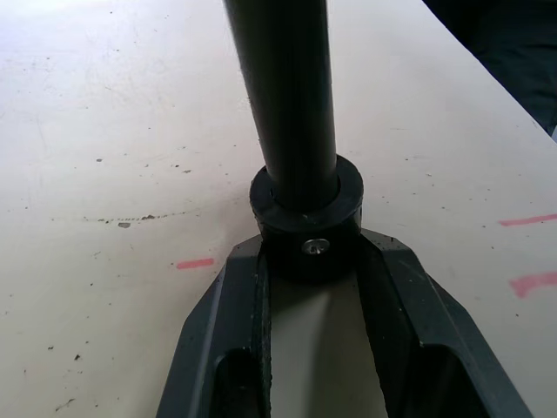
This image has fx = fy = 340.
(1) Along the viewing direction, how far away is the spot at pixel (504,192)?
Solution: around 11.7 centimetres
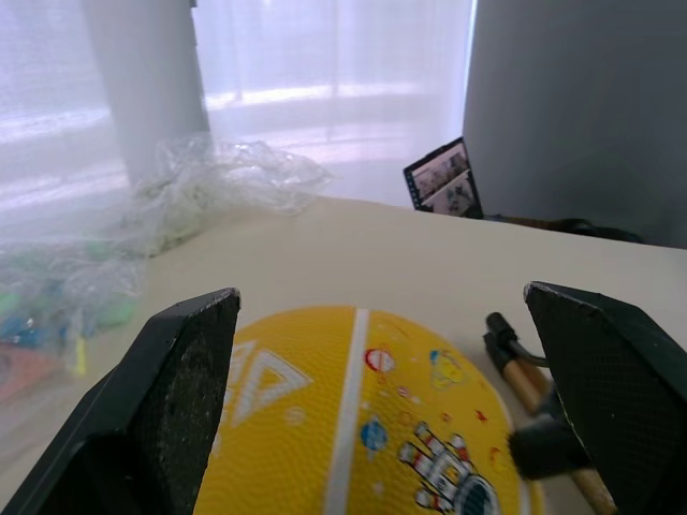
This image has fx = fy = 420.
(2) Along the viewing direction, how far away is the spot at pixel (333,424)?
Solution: around 14.1 centimetres
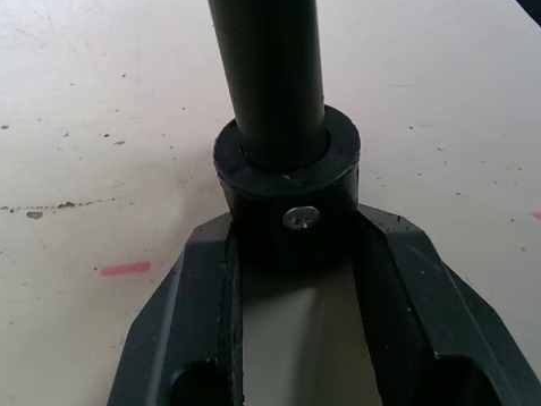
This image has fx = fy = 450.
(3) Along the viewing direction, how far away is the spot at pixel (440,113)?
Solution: around 13.1 centimetres
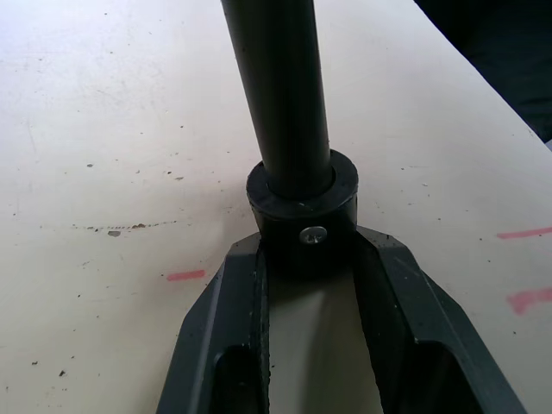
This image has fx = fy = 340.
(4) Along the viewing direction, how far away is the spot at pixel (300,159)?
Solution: around 7.3 centimetres
